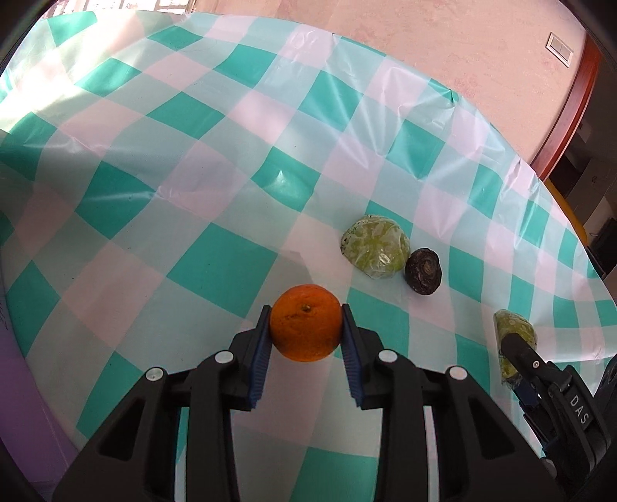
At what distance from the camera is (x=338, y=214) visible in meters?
0.224

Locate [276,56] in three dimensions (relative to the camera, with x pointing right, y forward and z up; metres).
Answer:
(-0.036, 0.202, 0.227)

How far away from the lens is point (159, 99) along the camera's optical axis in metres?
0.150

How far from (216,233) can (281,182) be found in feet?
0.253

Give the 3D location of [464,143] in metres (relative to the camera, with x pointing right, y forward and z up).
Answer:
(0.185, 0.214, 0.131)

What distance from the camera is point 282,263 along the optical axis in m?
0.167

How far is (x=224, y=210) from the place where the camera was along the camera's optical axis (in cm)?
17.8

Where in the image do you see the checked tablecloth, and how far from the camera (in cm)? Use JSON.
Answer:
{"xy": [216, 263], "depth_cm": 14.9}

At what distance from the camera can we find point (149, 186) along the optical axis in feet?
0.501

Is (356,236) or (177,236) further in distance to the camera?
(356,236)

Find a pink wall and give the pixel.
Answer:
(444,43)

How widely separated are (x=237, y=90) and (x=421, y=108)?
0.205m

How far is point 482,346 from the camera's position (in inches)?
7.05

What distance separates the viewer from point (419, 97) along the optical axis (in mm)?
204

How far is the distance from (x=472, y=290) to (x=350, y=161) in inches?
7.95

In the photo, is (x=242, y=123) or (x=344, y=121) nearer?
(x=242, y=123)

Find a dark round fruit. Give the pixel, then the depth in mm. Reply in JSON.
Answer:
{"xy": [423, 276], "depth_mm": 182}

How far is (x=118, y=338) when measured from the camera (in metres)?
0.094

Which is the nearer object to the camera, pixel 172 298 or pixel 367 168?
pixel 172 298

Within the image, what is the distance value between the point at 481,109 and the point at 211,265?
0.730 meters
